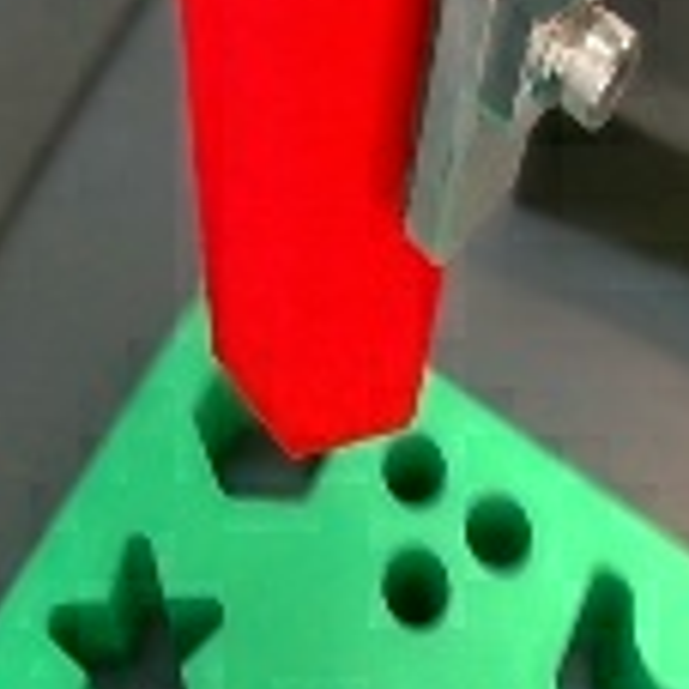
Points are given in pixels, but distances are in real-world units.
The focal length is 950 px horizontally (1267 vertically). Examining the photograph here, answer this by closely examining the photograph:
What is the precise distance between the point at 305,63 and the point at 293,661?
20.6 centimetres

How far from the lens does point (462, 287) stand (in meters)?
0.424

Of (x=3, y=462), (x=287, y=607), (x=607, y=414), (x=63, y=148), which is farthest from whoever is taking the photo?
(x=63, y=148)

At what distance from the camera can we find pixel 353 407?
18.7 cm

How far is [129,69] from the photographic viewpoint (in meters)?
0.469

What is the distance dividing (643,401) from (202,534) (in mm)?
194

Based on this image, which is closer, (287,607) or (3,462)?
(287,607)

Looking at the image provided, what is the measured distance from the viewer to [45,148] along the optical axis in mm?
438

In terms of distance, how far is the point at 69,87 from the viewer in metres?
0.448

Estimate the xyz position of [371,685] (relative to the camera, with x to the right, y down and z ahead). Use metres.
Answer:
(0.008, 0.079, 0.301)

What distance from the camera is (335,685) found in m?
0.300

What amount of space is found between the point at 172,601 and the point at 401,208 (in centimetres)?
19.0

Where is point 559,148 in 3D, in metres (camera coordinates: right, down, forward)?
(0.092, -0.064, 0.415)

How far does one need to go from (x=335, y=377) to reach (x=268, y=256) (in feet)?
0.097

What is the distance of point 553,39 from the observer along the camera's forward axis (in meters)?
0.108

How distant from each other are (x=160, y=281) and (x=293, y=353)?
262 mm

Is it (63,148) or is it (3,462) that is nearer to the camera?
(3,462)

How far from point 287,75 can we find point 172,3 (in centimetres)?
38.7

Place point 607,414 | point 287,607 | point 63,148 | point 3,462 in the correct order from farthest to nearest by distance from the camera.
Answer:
point 63,148 > point 607,414 > point 3,462 > point 287,607

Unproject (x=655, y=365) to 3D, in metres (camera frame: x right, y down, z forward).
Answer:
(0.130, 0.006, 0.413)

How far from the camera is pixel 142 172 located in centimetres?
44.2

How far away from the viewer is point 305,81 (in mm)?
127
